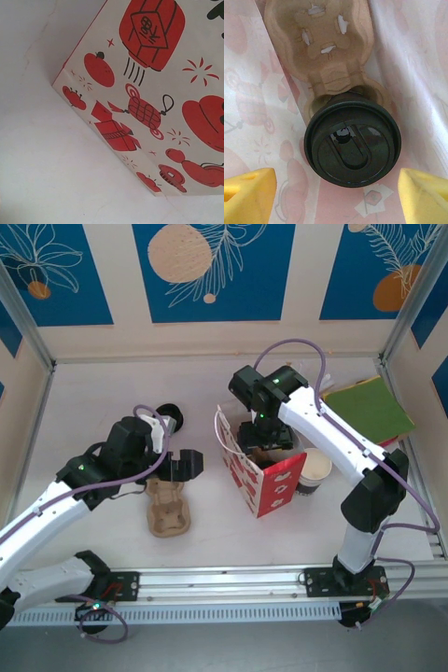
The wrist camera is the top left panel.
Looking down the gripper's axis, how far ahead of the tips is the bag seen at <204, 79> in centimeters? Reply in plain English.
Approx. 10 centimeters.
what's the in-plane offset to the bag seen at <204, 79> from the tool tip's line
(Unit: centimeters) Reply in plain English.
5 centimeters to the right and 3 centimeters up should do it.
